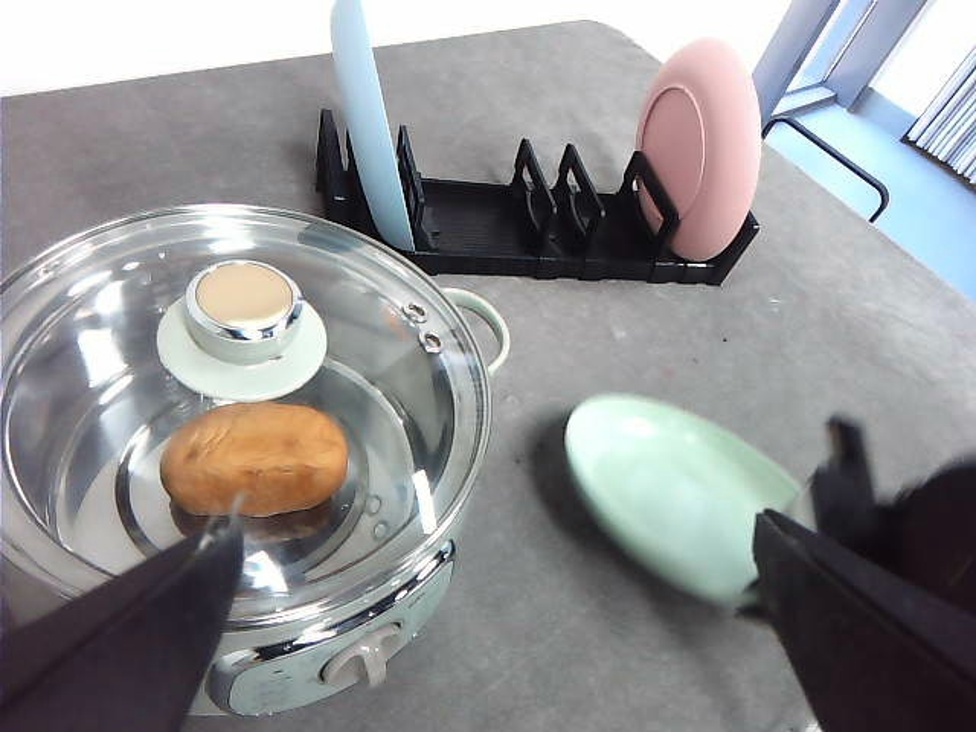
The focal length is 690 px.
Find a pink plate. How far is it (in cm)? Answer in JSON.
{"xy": [699, 141], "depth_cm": 60.6}
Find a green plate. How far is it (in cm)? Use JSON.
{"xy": [668, 481], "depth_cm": 54.6}
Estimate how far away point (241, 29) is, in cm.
73.3
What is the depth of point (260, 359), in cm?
30.0
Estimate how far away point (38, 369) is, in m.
0.335
